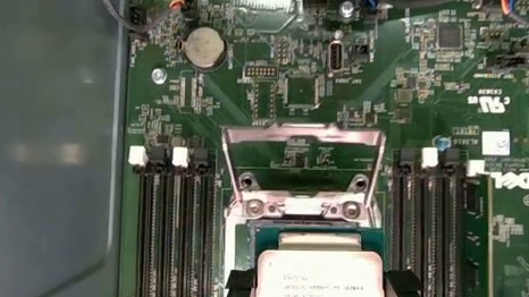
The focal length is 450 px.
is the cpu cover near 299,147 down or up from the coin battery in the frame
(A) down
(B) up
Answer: (A)
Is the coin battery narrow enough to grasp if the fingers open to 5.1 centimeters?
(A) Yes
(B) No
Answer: (A)
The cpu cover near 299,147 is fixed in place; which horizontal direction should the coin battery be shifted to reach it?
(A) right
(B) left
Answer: (A)
